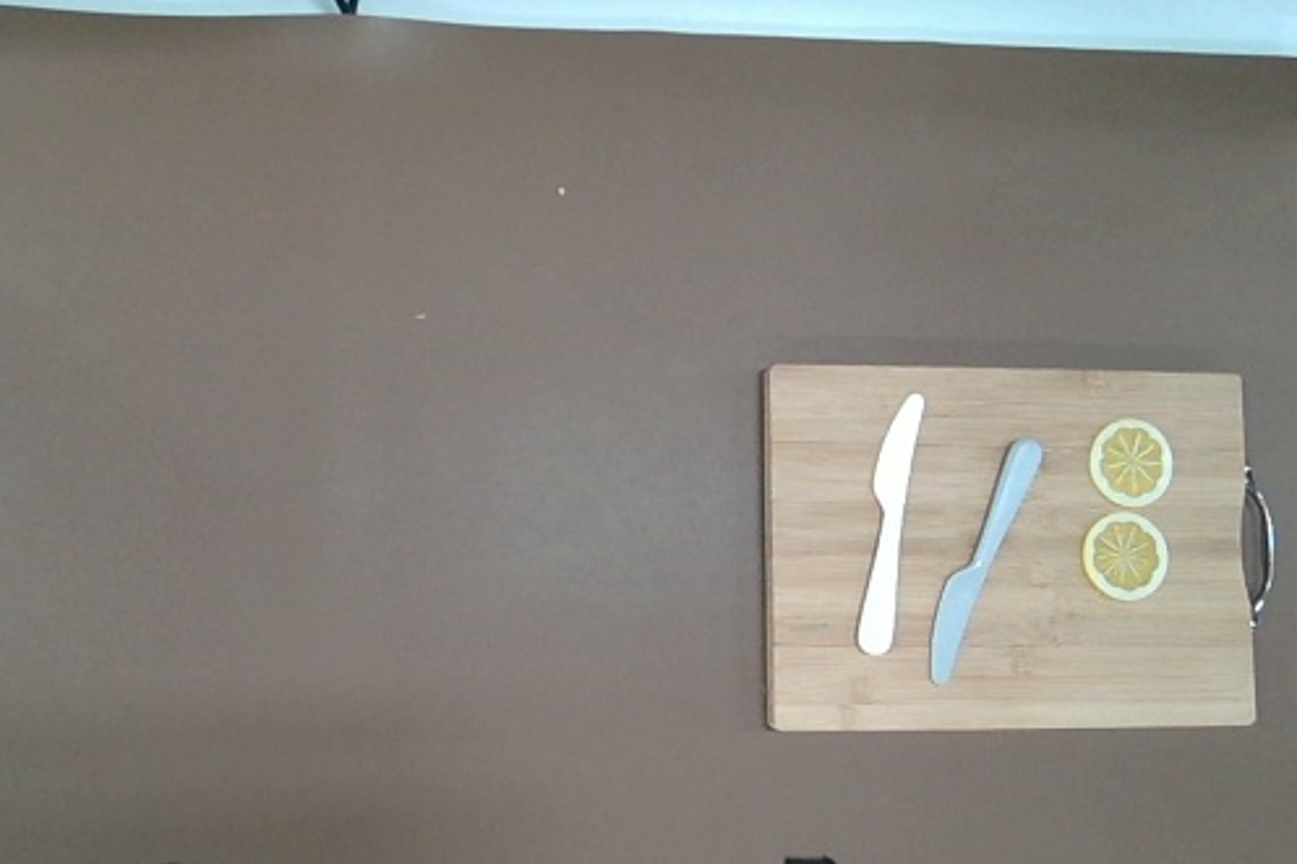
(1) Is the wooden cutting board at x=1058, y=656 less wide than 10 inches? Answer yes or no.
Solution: No
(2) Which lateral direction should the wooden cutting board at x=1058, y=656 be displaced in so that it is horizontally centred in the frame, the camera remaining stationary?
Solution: Left
